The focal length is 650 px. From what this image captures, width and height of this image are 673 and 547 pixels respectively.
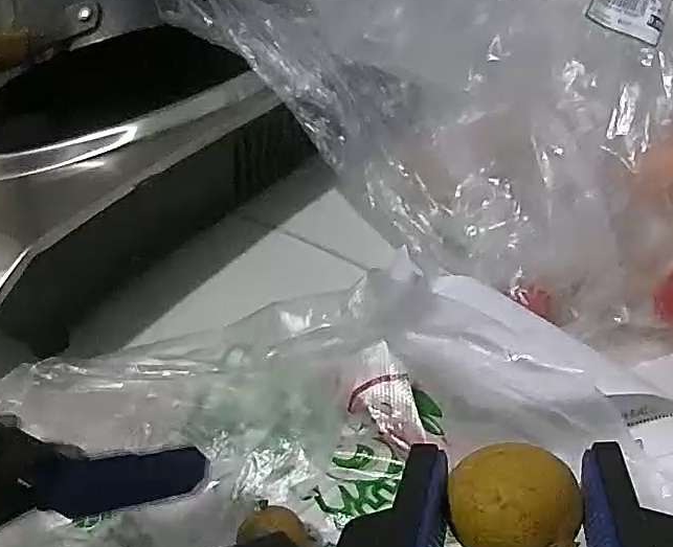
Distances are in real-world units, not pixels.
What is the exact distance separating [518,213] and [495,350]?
0.244 feet

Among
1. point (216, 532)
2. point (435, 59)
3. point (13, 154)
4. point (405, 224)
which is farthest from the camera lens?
point (13, 154)

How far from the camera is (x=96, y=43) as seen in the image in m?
0.431

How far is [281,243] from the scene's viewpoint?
39.0cm

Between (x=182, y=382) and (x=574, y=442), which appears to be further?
(x=182, y=382)

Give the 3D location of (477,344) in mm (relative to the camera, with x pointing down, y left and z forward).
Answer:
(23, -45, 204)

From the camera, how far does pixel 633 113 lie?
9.34 inches

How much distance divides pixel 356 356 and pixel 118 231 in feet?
0.540

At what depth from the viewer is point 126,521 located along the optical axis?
0.777 feet

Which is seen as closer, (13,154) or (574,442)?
(574,442)

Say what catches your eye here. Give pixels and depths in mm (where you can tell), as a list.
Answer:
- yellow fruit (514, 500): 99 mm
- crumpled clear bag (523, 26)

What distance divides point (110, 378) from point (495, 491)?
0.201 m

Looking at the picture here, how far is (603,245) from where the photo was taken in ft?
0.796

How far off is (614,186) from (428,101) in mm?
89

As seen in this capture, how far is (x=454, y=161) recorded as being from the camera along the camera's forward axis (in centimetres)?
27.2

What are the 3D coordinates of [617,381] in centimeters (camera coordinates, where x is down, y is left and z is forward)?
(3.4, -8.8, 18.8)

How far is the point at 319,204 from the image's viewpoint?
0.420m

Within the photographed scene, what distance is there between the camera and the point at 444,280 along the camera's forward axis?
22.1 centimetres
